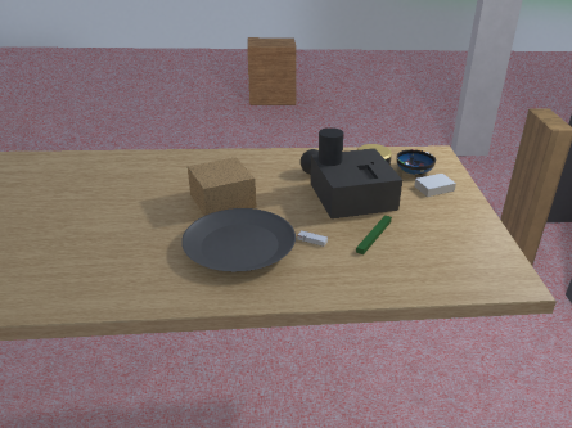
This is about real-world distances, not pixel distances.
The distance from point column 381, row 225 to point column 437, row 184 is 21.5 centimetres.
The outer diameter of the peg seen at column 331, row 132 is 5.2 centimetres.
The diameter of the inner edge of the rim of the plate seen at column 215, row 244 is 20.4 centimetres.
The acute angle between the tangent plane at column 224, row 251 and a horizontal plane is 0 degrees.
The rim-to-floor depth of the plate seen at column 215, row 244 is 1.8 centimetres.
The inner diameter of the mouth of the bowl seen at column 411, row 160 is 8.4 centimetres.
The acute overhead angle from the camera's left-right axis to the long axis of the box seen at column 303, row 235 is 26 degrees.
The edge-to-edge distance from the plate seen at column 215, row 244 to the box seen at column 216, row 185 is 1.1 centimetres.
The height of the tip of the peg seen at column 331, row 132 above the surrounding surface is 6.4 centimetres.
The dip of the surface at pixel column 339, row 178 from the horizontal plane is 0 degrees.
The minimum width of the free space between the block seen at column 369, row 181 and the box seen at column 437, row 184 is 7.6 centimetres.
